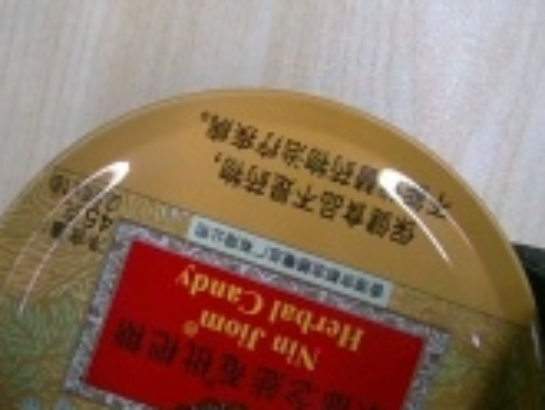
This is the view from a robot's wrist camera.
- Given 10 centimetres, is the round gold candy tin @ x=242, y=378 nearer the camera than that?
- yes
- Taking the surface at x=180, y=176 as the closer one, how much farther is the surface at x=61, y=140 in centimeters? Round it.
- The surface at x=61, y=140 sits 6 centimetres further back.
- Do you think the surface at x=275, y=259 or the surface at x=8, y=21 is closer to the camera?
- The surface at x=275, y=259 is nearer the lens.
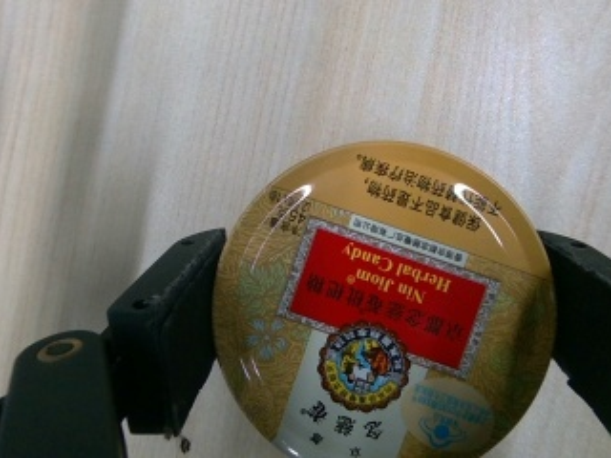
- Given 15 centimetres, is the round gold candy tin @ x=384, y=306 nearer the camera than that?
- yes
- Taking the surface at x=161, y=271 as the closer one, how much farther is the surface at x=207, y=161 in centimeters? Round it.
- The surface at x=207, y=161 sits 3 centimetres further back.
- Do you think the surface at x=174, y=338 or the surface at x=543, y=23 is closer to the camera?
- The surface at x=174, y=338 is nearer the lens.
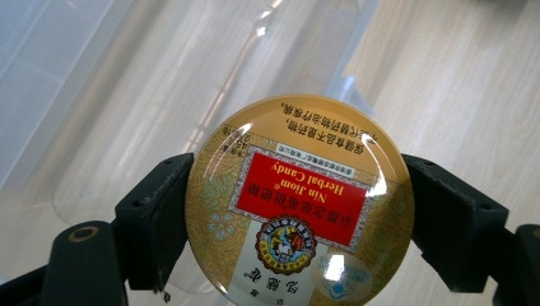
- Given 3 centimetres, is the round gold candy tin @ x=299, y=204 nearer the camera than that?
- no
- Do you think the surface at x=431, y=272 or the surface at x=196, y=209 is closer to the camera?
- The surface at x=196, y=209 is nearer the lens.
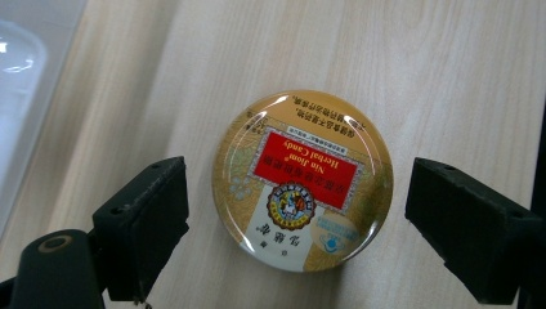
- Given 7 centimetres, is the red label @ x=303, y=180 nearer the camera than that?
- no
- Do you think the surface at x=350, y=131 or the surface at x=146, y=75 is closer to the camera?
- The surface at x=350, y=131 is nearer the lens.
